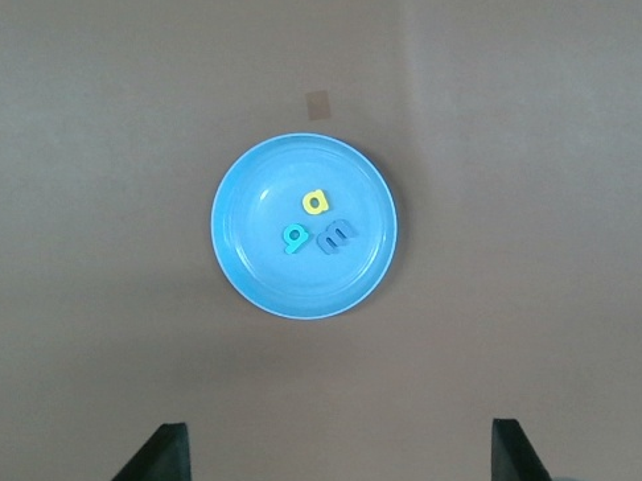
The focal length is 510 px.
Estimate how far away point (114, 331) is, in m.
0.59
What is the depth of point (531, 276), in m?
0.56
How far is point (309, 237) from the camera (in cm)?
56.2
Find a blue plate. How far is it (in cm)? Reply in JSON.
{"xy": [305, 218], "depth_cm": 56.0}
